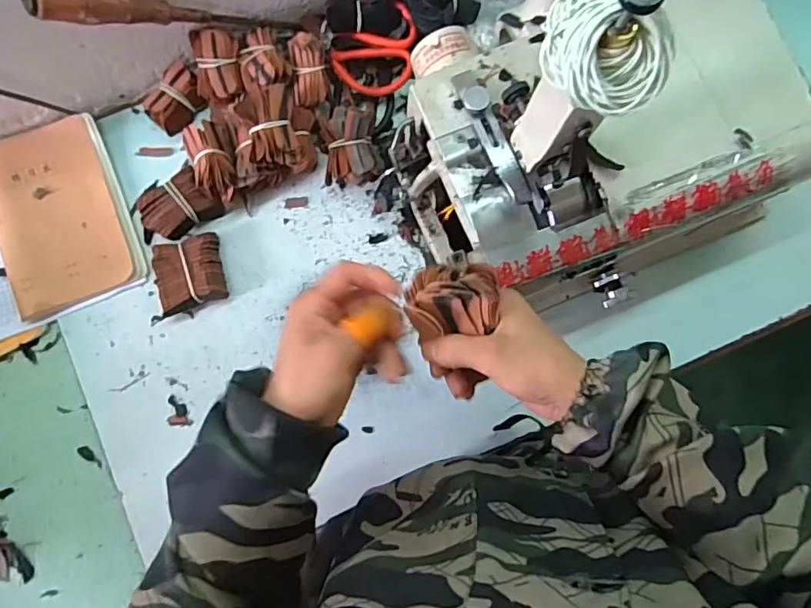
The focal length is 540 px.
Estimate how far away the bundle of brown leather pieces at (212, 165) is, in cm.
59.3
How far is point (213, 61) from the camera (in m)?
0.580
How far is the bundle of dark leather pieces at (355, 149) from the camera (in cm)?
60.5
